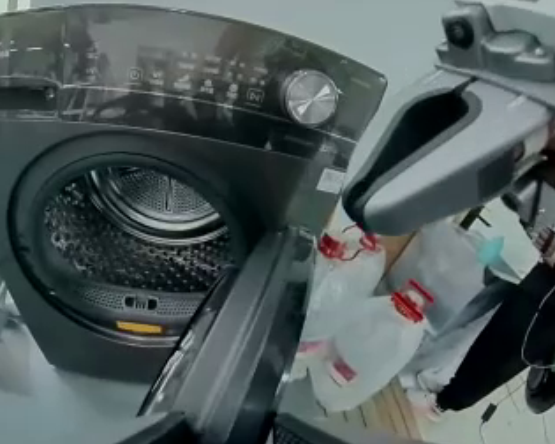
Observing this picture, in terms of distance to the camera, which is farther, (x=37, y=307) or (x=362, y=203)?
(x=37, y=307)

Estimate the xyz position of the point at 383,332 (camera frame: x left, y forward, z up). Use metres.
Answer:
(-0.315, 0.717, -0.302)

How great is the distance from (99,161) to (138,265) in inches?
10.54

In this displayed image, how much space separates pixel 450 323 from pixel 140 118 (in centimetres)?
146.6

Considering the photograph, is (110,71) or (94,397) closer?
(110,71)

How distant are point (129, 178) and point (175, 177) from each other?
0.176 meters

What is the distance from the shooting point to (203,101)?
0.296 meters

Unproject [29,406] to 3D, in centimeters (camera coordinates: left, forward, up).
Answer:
(67.3, 41.1, -47.4)

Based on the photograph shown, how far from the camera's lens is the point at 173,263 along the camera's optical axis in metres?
0.520

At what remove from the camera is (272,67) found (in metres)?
0.296

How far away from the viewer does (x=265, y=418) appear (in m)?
0.089

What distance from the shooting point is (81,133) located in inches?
10.93

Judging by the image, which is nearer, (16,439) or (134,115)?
(134,115)

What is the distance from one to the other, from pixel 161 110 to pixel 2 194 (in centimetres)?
28.3

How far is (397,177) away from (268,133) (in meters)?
0.235

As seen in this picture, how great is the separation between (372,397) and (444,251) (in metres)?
0.768

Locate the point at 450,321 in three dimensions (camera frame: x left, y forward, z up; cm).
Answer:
(-85.3, 115.6, -43.2)

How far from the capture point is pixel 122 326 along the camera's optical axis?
0.482 metres

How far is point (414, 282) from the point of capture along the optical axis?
2.658ft

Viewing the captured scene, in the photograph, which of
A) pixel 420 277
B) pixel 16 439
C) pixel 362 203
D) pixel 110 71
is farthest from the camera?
pixel 420 277

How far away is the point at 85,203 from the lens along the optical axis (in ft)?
1.384

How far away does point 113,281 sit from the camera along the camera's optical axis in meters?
0.489

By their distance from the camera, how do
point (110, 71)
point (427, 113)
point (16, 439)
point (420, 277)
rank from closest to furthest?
point (427, 113) → point (110, 71) → point (16, 439) → point (420, 277)
